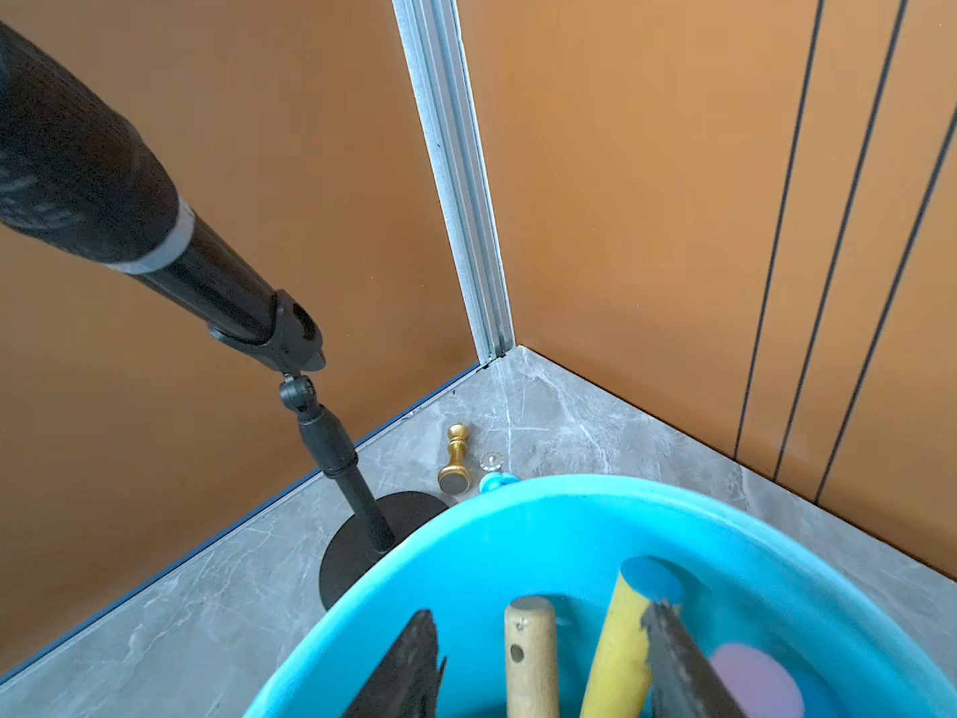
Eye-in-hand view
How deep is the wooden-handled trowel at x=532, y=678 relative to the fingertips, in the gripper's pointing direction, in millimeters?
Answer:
That'd be 52 millimeters.
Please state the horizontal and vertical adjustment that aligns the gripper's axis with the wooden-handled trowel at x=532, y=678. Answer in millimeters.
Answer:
Move the gripper 6 millimeters left and 100 millimeters down.
